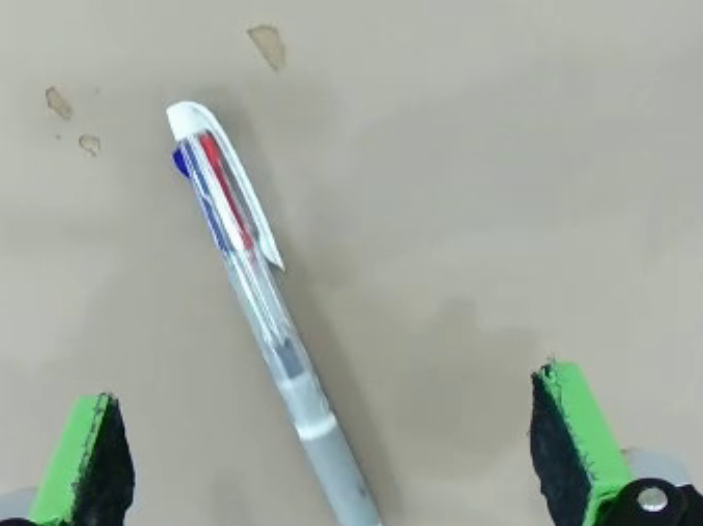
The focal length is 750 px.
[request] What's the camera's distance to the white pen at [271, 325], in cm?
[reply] Its depth is about 19.3 centimetres.
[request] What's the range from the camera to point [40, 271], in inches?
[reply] Close to 7.6 inches.
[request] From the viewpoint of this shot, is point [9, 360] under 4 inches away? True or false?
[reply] false
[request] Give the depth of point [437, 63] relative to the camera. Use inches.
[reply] 7.4 inches from the camera.
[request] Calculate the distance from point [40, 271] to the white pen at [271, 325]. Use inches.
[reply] About 2.6 inches, straight-line.
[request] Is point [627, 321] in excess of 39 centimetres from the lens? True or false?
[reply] false
